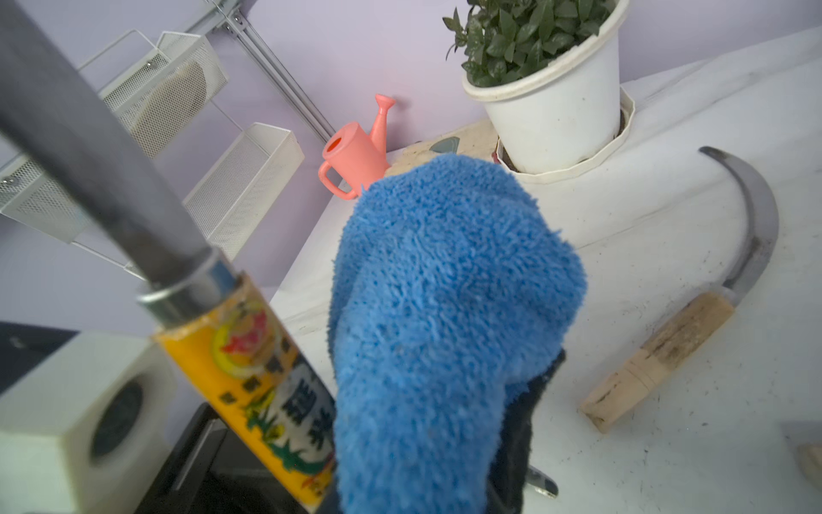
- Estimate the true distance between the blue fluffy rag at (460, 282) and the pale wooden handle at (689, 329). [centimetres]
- Approximately 24.7 cm
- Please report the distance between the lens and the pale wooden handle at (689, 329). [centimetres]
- Approximately 20.6 cm
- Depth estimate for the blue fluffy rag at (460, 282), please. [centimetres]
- Approximately 5.9 cm
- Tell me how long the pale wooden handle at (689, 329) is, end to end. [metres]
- Approximately 0.126 m
